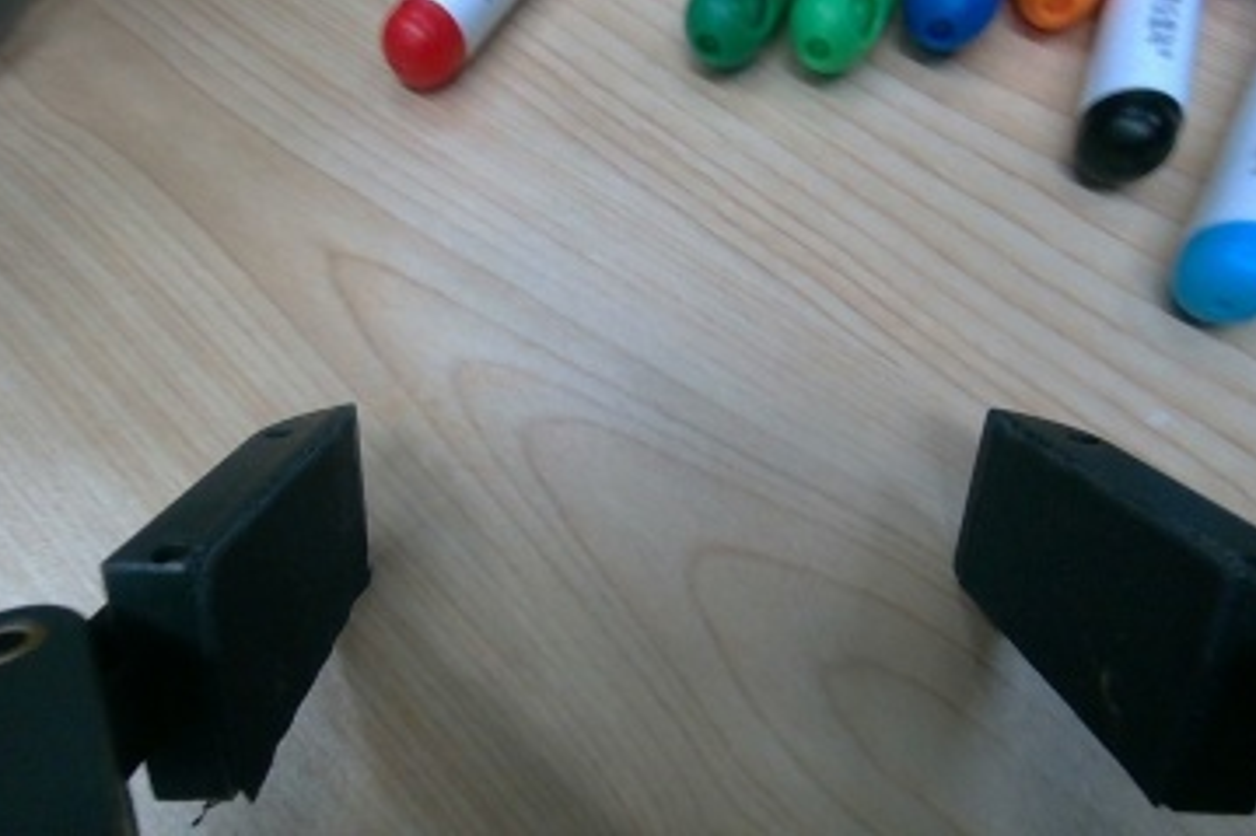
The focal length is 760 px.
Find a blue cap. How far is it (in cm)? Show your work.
Pixel: (1240, 267)
Edge pixels: (1240, 222), (1240, 320)
Size in pixels = 320 − 222 = 98 px
Real size ≈ 1.4 cm
Distance = focal length × real size ÷ size in pixels = 760 × 1.4 ÷ 98 = 10.9 cm
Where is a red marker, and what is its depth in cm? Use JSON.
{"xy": [414, 47], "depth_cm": 13.4}
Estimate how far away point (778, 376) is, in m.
0.115
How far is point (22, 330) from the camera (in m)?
0.120
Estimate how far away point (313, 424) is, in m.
0.081
